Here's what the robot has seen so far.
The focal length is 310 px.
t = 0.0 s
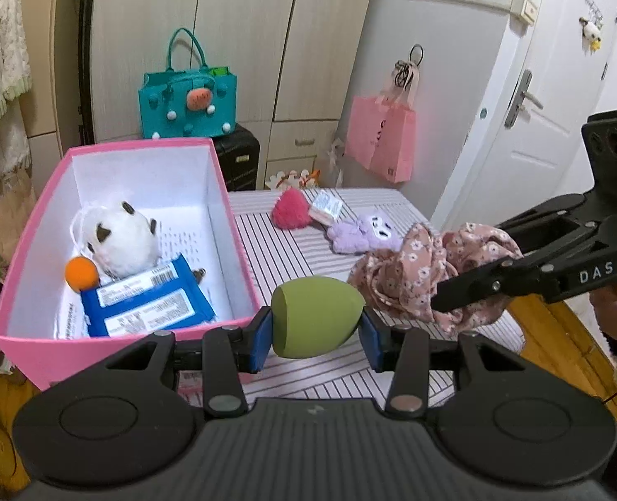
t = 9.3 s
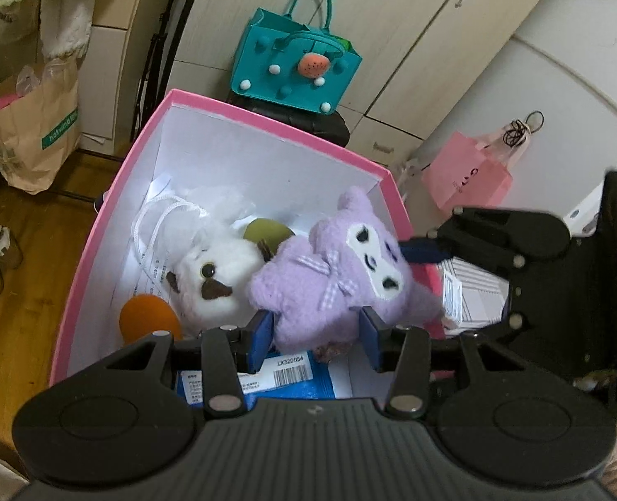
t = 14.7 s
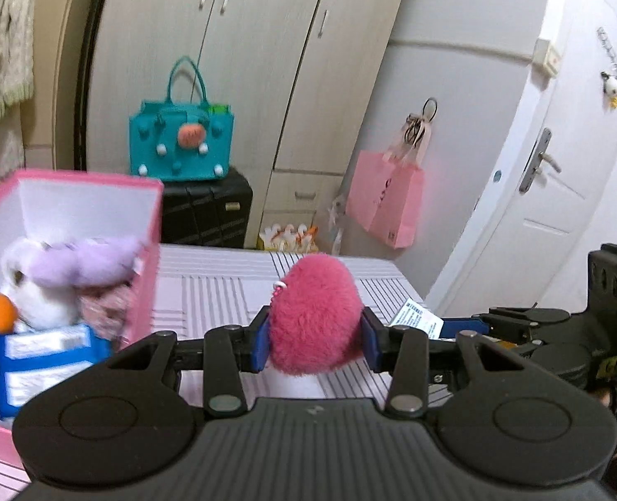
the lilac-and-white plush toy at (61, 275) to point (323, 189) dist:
1211mm
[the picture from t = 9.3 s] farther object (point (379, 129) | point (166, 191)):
point (379, 129)
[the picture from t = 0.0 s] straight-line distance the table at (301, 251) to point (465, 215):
906mm
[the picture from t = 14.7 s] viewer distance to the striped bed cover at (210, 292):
348mm
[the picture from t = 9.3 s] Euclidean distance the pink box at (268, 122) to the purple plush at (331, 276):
136mm
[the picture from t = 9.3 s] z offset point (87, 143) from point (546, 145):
193mm
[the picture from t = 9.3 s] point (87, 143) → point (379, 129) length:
1150mm
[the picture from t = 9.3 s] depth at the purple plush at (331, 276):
162mm
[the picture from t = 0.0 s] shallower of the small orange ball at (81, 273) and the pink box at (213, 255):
the small orange ball
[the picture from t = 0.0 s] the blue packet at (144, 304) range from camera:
271mm
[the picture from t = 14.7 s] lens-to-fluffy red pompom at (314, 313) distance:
135mm
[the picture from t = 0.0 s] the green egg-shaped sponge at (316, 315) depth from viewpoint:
134mm
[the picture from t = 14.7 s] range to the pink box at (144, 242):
217mm
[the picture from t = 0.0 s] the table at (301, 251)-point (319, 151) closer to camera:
the table at (301, 251)
